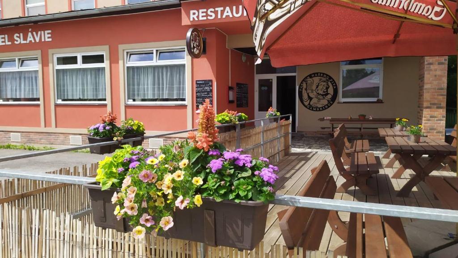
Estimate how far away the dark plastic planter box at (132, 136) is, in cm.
481.6
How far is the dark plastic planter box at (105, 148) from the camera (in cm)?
421.1
